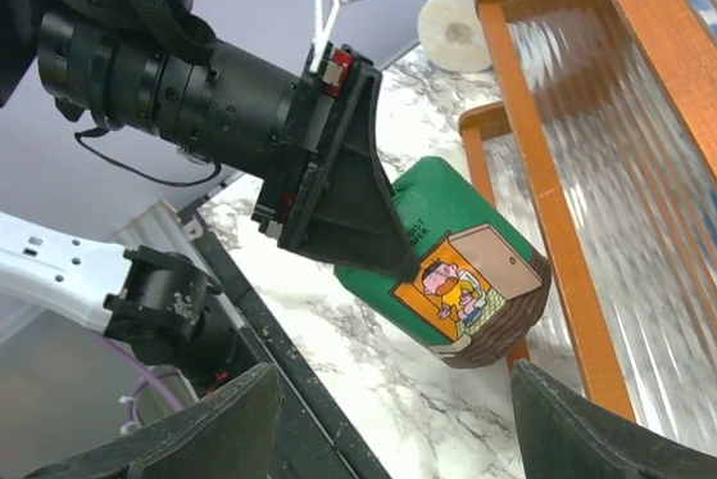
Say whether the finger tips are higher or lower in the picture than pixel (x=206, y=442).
In the picture, the finger tips appear higher than pixel (x=206, y=442).

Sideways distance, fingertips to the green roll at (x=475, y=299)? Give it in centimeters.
Approximately 4.4 centimeters right.

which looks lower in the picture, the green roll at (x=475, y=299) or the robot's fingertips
In the picture, the robot's fingertips appear lower than the green roll at (x=475, y=299).

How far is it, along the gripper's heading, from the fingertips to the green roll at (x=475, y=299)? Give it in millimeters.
120 millimeters or so.

